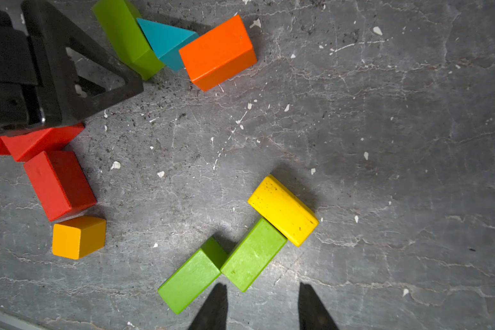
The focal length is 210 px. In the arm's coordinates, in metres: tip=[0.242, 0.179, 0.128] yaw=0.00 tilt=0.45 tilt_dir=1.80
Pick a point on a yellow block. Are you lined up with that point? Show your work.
Yellow block: at (273, 200)
Going straight down, the gripper lands at: (279, 230)
Offset right in the picture ~ -0.006 m
Offset up in the picture ~ 0.025 m
Picture right, in the arm's axes = (cos(yaw), sin(yaw)) = (cos(0.00), sin(0.00)) = (1.000, 0.000)
Picture up, in the arm's axes = (-sin(yaw), cos(yaw)) = (0.000, 1.000)
Move = offset right * picture right + offset up * picture up = -0.006 * (1.000, 0.000) + 0.025 * (0.000, 1.000) = (-0.006, 0.025) m
New position = tip + move = (0.242, 0.179) + (-0.006, 0.025) = (0.236, 0.204) m
Distance to move = sqrt((-0.006)**2 + 0.025**2) = 0.026 m
Lined up (within 0.02 m)? 0.026 >= 0.02, so no
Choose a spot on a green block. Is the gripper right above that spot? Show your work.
Green block: at (198, 272)
Going straight down, the gripper lands at: (279, 230)
Offset right in the picture ~ -0.073 m
Offset up in the picture ~ -0.037 m
Picture right, in the arm's axes = (cos(yaw), sin(yaw)) = (cos(0.00), sin(0.00)) = (1.000, 0.000)
Picture up, in the arm's axes = (-sin(yaw), cos(yaw)) = (0.000, 1.000)
Move = offset right * picture right + offset up * picture up = -0.073 * (1.000, 0.000) + (-0.037) * (0.000, 1.000) = (-0.073, -0.037) m
New position = tip + move = (0.242, 0.179) + (-0.073, -0.037) = (0.169, 0.142) m
Distance to move = sqrt((-0.073)**2 + (-0.037)**2) = 0.082 m
Lined up (within 0.02 m)? 0.082 >= 0.02, so no
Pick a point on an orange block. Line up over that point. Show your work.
Orange block: at (220, 54)
Going straight down, the gripper lands at: (279, 230)
Offset right in the picture ~ -0.050 m
Offset up in the picture ~ 0.140 m
Picture right, in the arm's axes = (cos(yaw), sin(yaw)) = (cos(0.00), sin(0.00)) = (1.000, 0.000)
Picture up, in the arm's axes = (-sin(yaw), cos(yaw)) = (0.000, 1.000)
Move = offset right * picture right + offset up * picture up = -0.050 * (1.000, 0.000) + 0.140 * (0.000, 1.000) = (-0.050, 0.140) m
New position = tip + move = (0.242, 0.179) + (-0.050, 0.140) = (0.192, 0.319) m
Distance to move = sqrt((-0.050)**2 + 0.140**2) = 0.149 m
Lined up before moving (within 0.02 m)? 0.149 >= 0.02, so no
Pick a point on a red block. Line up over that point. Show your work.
Red block: at (54, 171)
Going straight down, the gripper lands at: (279, 230)
Offset right in the picture ~ -0.217 m
Offset up in the picture ~ 0.047 m
Picture right, in the arm's axes = (cos(yaw), sin(yaw)) = (cos(0.00), sin(0.00)) = (1.000, 0.000)
Picture up, in the arm's axes = (-sin(yaw), cos(yaw)) = (0.000, 1.000)
Move = offset right * picture right + offset up * picture up = -0.217 * (1.000, 0.000) + 0.047 * (0.000, 1.000) = (-0.217, 0.047) m
New position = tip + move = (0.242, 0.179) + (-0.217, 0.047) = (0.025, 0.226) m
Distance to move = sqrt((-0.217)**2 + 0.047**2) = 0.222 m
Lined up before moving (within 0.02 m)? 0.222 >= 0.02, so no
